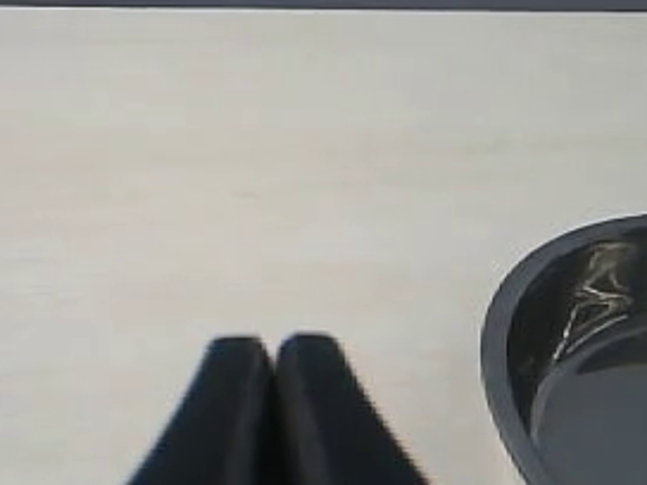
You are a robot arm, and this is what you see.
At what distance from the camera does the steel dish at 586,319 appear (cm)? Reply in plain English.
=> The camera sees the steel dish at 586,319 at a depth of 46.0 cm.
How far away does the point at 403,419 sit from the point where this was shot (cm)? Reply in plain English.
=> Along the camera's viewing axis, the point at 403,419 is 42.3 cm out.
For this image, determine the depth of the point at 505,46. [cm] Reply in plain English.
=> From the lens, the point at 505,46 is about 71.5 cm away.
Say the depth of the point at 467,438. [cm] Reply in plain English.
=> The z-distance from the camera to the point at 467,438 is 41.9 cm.
